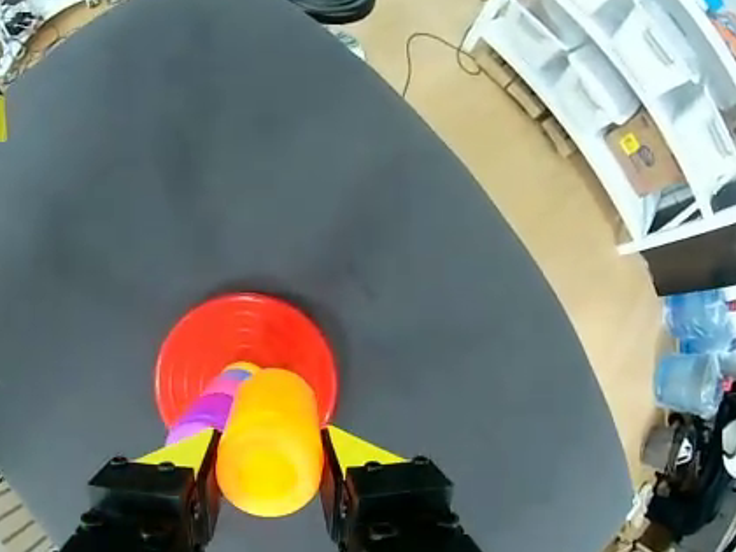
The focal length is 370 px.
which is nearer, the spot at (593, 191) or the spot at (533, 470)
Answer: the spot at (533, 470)
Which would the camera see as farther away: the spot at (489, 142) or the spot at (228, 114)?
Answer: the spot at (489, 142)
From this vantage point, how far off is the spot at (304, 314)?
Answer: 12.9 inches
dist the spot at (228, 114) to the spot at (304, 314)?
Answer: 9.2 inches
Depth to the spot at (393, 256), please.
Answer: 14.8 inches
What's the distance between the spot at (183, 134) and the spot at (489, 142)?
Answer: 49.3 inches
